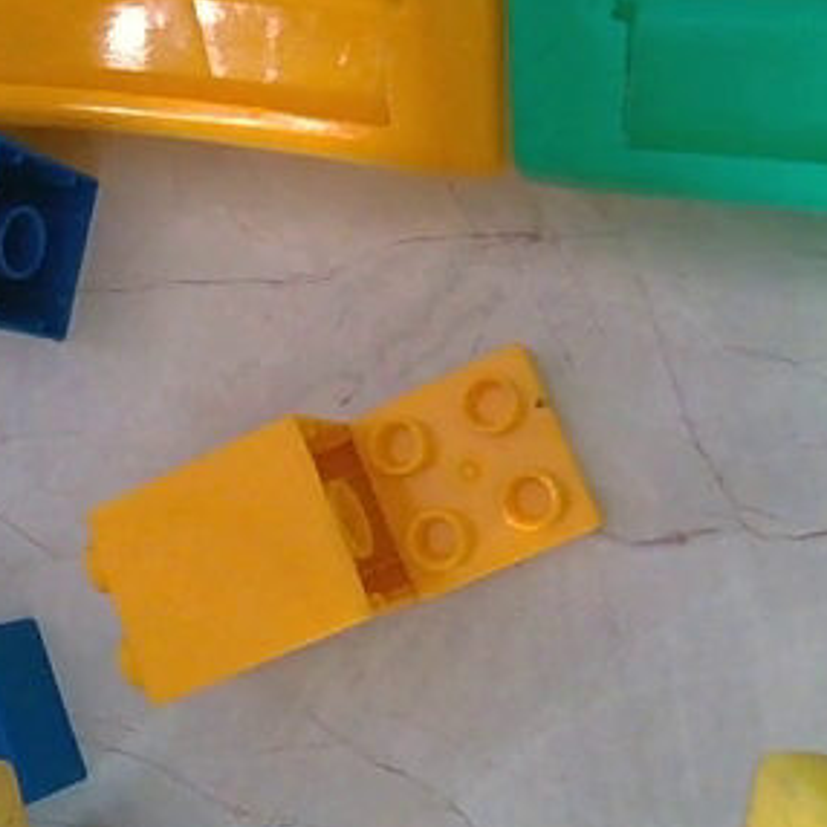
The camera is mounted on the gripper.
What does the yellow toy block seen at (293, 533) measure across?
30 mm
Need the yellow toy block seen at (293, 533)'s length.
73 mm
